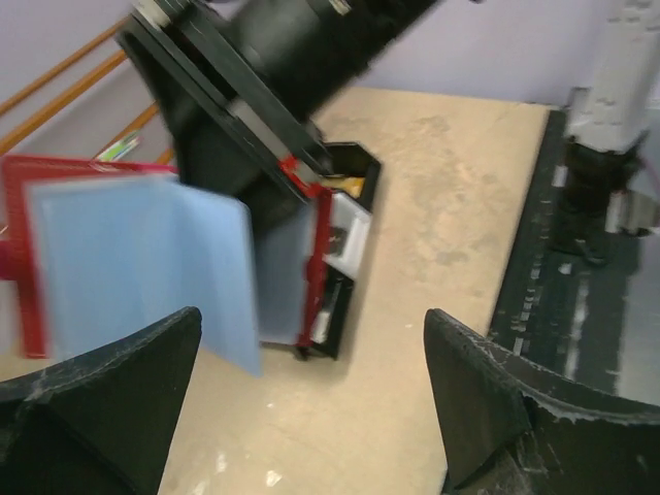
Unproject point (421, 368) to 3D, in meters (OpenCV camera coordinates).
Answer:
(0.110, 0.151, 0.513)

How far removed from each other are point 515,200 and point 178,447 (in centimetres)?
60.8

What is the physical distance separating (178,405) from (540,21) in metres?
0.84

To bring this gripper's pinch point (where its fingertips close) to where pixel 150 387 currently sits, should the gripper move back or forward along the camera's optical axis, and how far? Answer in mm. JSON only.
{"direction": "back", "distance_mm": 43}

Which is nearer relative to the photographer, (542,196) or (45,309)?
(45,309)

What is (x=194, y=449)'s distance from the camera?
0.50 meters

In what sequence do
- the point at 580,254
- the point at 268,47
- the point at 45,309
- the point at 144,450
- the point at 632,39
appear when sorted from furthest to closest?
1. the point at 580,254
2. the point at 632,39
3. the point at 45,309
4. the point at 268,47
5. the point at 144,450

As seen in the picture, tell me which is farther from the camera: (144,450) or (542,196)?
(542,196)

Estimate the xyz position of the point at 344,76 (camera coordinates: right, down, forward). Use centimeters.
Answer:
(0.4, -7.5, 17.2)

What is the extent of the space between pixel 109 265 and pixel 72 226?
0.076ft

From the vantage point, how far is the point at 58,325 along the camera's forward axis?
18.1 cm

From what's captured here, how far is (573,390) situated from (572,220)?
59.8 cm

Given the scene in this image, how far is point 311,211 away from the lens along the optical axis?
20.1 cm

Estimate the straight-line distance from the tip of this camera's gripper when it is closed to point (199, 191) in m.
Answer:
0.09

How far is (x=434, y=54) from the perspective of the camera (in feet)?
2.70

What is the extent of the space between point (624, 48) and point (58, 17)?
2.448 ft

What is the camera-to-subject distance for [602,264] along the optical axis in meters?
0.54

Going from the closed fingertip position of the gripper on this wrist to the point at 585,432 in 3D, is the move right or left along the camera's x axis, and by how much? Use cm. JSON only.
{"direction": "right", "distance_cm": 4.4}

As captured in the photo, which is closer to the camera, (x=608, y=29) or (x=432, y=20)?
(x=608, y=29)

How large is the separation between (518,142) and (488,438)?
736mm

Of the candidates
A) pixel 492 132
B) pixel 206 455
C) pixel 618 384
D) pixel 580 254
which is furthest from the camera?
pixel 492 132

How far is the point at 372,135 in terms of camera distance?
0.81 metres

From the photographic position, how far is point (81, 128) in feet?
2.10

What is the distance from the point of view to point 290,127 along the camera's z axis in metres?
0.16

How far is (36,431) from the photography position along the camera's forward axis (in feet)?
0.21

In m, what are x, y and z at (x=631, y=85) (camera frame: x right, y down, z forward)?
(0.309, -0.173, 0.413)

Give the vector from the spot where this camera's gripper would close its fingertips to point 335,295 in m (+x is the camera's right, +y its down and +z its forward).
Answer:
(0.009, 0.036, 0.401)
